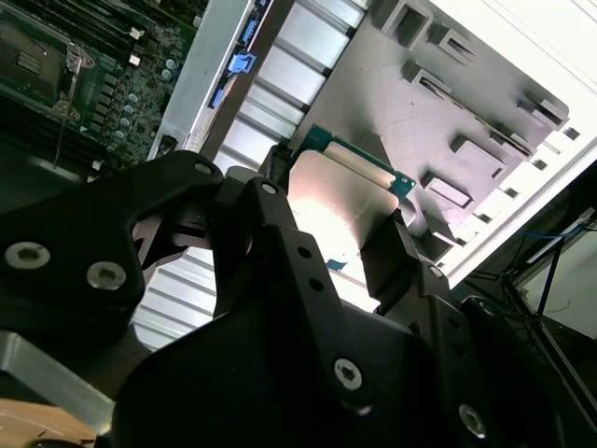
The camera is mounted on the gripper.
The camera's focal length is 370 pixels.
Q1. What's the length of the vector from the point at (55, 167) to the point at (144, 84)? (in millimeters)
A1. Straight line: 138 mm.

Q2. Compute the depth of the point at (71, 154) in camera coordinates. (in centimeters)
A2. Somewhere near 37.1 cm.

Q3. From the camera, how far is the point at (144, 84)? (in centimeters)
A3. It's 33.3 cm away.

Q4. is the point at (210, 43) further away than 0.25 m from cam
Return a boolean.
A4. False

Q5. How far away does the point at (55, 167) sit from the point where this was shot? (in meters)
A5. The depth is 0.378 m.

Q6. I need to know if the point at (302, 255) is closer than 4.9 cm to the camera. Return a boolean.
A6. False

